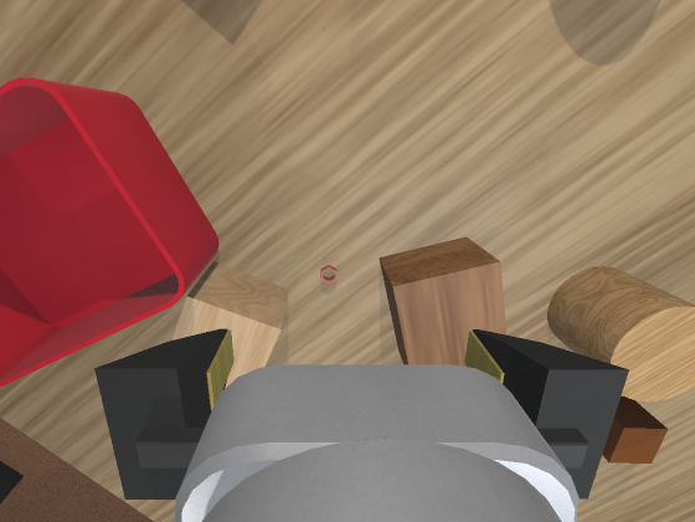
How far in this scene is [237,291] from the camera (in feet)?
0.649

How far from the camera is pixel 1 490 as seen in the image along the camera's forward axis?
4.058 ft

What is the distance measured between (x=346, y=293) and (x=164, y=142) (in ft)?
0.450

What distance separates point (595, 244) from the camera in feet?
0.769

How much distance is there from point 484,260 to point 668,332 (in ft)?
0.327

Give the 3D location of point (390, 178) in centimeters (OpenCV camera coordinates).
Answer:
(2.4, -4.7, 21.0)

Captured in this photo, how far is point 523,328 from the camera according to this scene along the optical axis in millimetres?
252

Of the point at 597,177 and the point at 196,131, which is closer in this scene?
the point at 196,131

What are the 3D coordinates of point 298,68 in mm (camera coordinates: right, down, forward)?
(-26, -99, 186)

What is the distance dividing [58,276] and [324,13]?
21.2 centimetres

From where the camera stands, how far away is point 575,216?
22.7cm

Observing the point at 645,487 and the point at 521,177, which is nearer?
the point at 521,177

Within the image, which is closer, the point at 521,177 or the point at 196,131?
the point at 196,131

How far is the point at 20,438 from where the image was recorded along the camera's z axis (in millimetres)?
1257

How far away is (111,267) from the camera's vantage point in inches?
8.31

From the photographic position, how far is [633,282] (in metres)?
0.216

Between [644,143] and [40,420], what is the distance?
1.408 ft
